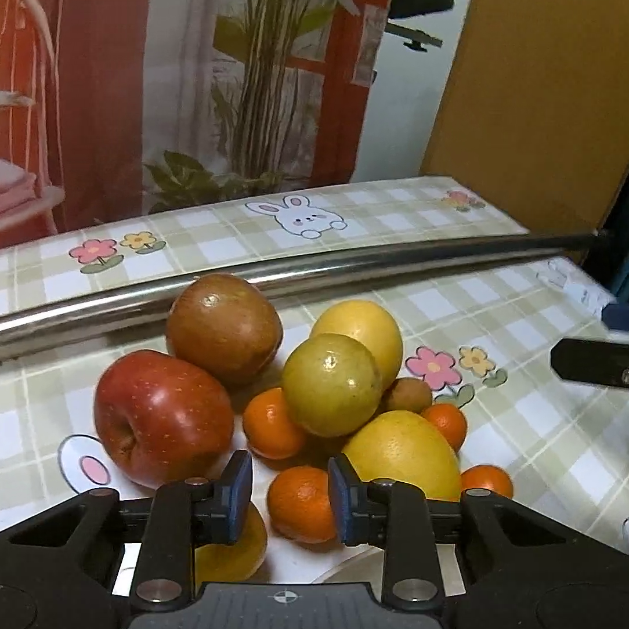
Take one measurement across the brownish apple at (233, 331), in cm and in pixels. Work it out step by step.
True span ≈ 5.8 cm
Edge pixels: (176, 298), (274, 356)
Span in pixels = √((274 − 176)² + (356 − 298)²) = 114 px
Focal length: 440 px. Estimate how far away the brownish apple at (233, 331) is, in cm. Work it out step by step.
Depth = focal length × true span ÷ span in pixels = 440 × 5.8 ÷ 114 = 22.4 cm
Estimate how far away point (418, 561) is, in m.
0.069
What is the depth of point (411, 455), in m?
0.178
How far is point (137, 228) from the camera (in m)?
0.365
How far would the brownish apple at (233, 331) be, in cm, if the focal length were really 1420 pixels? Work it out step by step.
Depth = focal length × true span ÷ span in pixels = 1420 × 5.8 ÷ 114 = 72.2 cm
